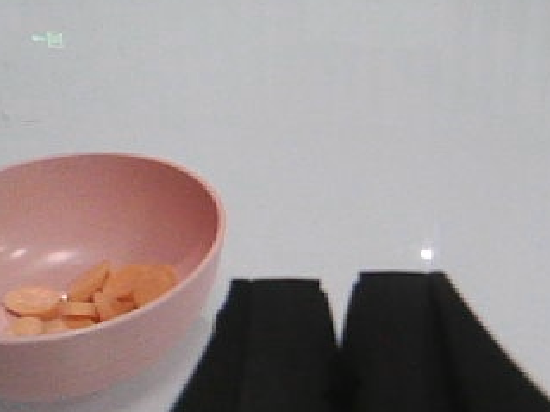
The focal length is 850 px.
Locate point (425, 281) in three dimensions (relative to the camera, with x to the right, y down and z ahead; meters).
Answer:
(0.019, 0.010, 0.110)

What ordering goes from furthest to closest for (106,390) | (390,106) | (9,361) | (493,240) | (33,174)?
(390,106)
(493,240)
(33,174)
(106,390)
(9,361)

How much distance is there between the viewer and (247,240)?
0.453 meters

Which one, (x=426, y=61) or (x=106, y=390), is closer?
(x=106, y=390)

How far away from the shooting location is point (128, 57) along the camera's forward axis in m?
0.676

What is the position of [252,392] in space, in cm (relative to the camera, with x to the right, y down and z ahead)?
(-0.2, 1.8, 8.8)

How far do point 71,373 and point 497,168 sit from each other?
0.970ft

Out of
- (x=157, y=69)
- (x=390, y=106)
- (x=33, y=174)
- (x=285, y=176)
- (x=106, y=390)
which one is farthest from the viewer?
(x=157, y=69)

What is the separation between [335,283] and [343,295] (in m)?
0.011

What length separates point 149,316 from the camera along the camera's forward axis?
0.317 m

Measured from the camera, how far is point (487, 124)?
563 mm

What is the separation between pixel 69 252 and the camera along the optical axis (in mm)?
419

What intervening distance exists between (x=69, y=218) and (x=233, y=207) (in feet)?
0.318

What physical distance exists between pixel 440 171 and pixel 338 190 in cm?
6.6

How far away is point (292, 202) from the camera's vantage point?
1.586 ft

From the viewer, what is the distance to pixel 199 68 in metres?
0.656

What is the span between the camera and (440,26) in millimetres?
726

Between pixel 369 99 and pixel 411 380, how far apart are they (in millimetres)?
522

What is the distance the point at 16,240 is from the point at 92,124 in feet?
0.588

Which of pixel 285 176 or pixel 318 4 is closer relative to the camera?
pixel 285 176

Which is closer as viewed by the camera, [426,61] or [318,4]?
[426,61]

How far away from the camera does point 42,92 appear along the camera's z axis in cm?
62.0

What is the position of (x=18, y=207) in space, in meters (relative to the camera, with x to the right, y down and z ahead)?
(-0.120, 0.000, 0.408)
